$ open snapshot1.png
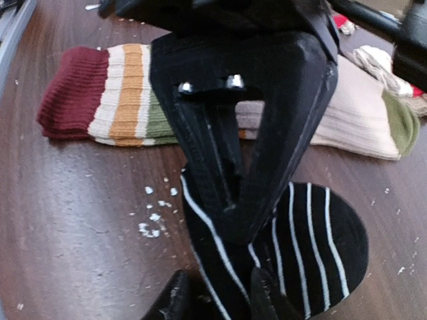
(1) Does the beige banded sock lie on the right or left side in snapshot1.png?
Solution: left
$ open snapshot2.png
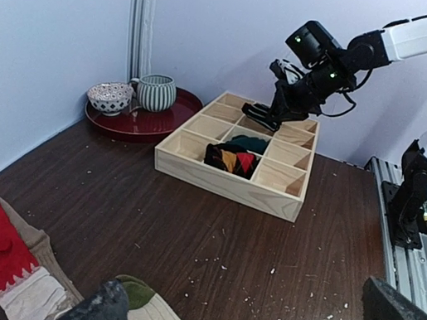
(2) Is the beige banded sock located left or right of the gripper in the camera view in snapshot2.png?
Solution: left
